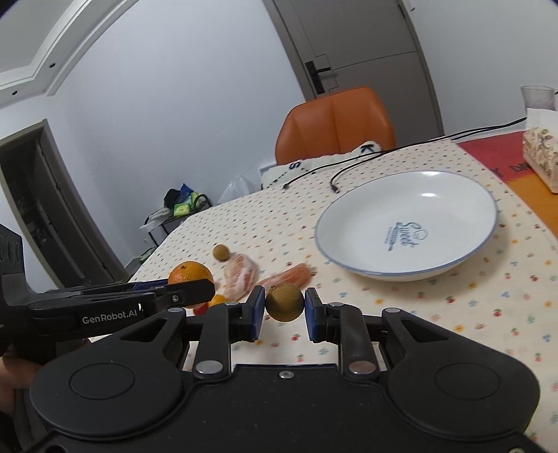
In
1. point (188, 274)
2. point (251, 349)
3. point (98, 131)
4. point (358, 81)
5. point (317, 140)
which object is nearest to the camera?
point (188, 274)

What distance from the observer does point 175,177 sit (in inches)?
80.15

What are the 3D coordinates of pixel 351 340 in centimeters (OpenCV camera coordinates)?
(1.9, 3.3, 7.1)

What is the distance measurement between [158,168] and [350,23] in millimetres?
1884

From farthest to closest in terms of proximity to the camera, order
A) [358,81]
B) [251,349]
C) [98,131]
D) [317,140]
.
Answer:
[98,131]
[358,81]
[317,140]
[251,349]

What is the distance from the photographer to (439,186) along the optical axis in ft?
0.975

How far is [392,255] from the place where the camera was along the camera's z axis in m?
0.260

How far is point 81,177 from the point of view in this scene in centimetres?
209.6

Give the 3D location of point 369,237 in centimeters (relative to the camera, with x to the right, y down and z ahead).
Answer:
(9.9, 0.9, 30.3)

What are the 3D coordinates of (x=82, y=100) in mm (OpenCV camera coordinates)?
(-1998, -1264, 1719)

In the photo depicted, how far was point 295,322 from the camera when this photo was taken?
239mm

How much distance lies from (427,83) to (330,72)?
671 millimetres

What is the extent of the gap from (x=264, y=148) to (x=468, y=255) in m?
1.787

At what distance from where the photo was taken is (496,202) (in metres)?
0.252

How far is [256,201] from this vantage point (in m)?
0.600

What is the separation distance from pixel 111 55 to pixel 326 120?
208.4cm

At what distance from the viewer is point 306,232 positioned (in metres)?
0.383

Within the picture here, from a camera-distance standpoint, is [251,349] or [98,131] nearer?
[251,349]

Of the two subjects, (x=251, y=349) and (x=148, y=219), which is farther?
(x=148, y=219)

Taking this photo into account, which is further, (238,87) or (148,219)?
(148,219)

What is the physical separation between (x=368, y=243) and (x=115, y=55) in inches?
98.02

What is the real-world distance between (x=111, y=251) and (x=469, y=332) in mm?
3024

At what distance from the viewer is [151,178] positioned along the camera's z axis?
2.069m
